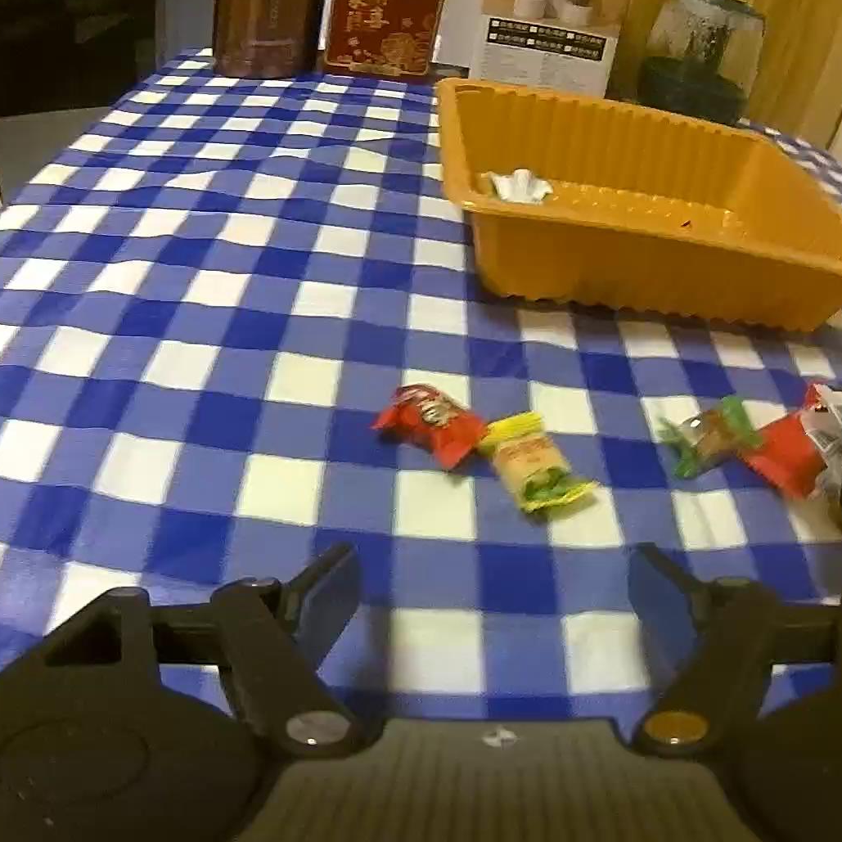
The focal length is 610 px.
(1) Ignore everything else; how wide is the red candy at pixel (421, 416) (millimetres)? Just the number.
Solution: 22
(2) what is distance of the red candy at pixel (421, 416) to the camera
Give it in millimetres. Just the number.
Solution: 223
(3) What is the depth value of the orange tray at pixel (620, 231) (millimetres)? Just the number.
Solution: 276
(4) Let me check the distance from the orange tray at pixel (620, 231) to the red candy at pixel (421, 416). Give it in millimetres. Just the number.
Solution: 132
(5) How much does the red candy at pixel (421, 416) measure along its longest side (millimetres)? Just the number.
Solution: 36
